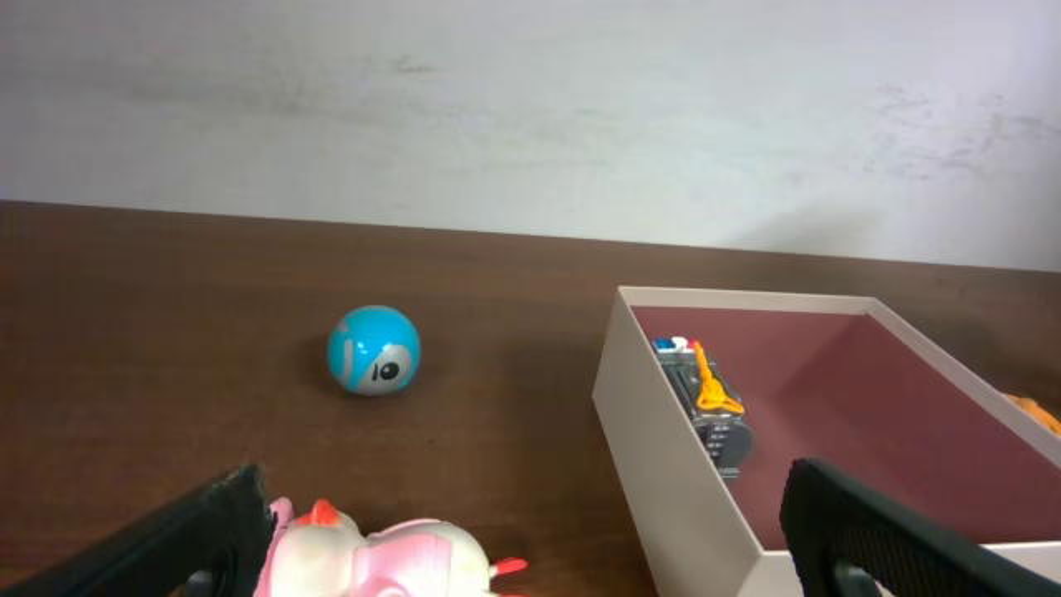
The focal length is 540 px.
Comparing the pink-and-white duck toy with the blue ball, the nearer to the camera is the pink-and-white duck toy.
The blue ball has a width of two inches.
